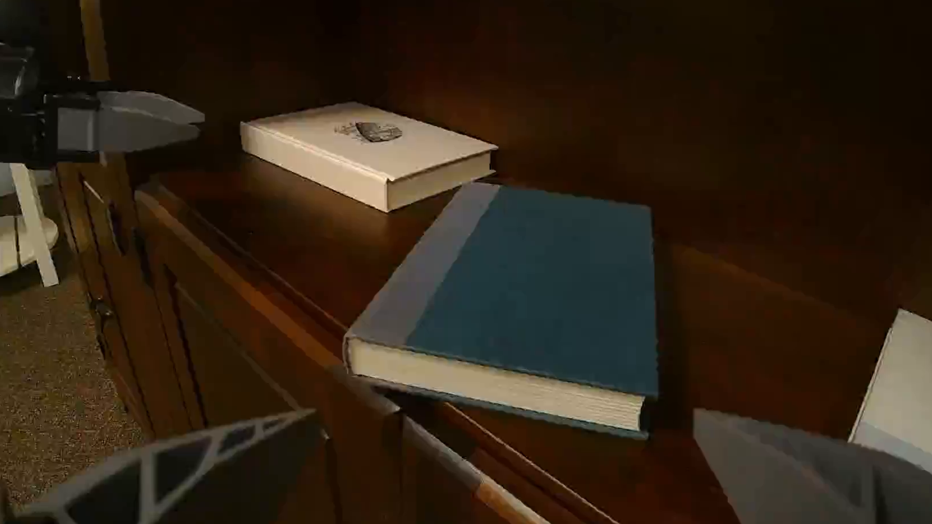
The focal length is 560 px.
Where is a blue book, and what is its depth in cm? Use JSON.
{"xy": [519, 306], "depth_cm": 32.0}
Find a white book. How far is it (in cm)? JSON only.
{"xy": [386, 160], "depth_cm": 52.2}
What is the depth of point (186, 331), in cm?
53.4
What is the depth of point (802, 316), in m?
0.397
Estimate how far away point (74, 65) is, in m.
0.861
